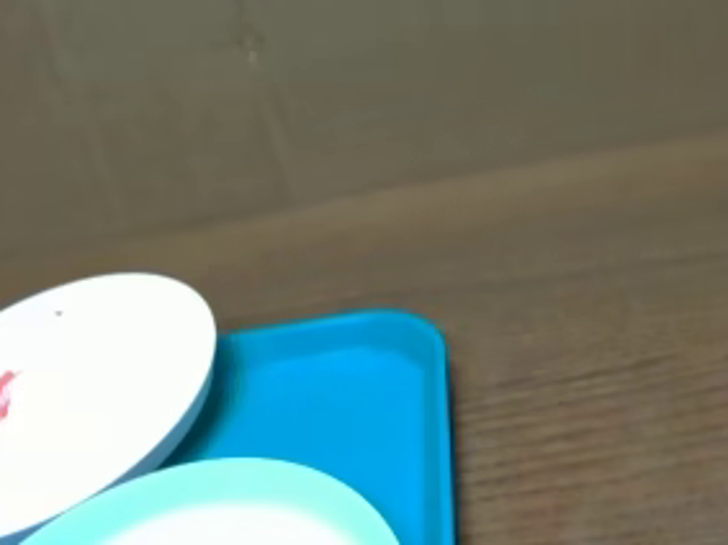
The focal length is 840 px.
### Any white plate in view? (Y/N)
Y

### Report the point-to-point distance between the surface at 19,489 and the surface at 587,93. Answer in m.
approx. 0.43 m

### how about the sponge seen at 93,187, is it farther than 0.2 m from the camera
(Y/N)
I don't see a sponge.

